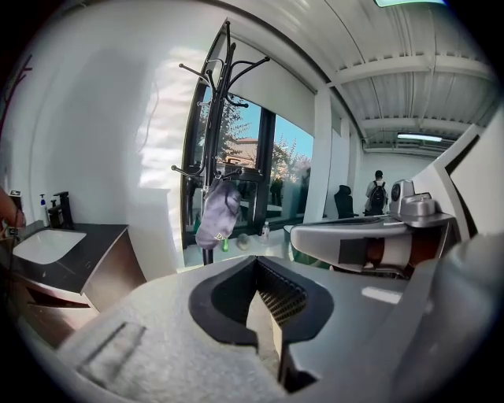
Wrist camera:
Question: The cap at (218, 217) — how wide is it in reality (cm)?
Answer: That'd be about 10.9 centimeters.

